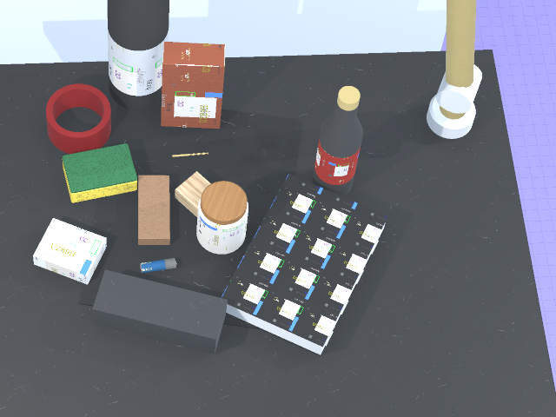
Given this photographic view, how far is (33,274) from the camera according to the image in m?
2.397

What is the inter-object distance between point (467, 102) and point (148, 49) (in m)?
0.473

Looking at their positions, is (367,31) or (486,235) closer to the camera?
(486,235)

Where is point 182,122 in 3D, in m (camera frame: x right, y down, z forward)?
(-0.144, -0.129, 2.525)

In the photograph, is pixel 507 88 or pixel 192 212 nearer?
pixel 192 212

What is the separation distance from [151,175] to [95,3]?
0.530 metres

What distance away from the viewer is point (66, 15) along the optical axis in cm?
290.4

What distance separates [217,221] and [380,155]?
12.58 inches

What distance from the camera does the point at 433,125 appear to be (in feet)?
8.385

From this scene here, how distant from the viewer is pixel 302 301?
2.368m

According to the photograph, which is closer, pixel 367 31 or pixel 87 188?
pixel 87 188

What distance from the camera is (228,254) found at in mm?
2434

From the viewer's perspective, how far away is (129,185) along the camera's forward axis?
2.457 meters

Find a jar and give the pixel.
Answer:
[222, 217]

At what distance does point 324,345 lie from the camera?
236.1 cm

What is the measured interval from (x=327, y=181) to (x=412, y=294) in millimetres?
205

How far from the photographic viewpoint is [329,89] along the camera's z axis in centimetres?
259.5

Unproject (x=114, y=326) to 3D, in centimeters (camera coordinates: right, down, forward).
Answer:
(-22.8, 16.4, 235.2)
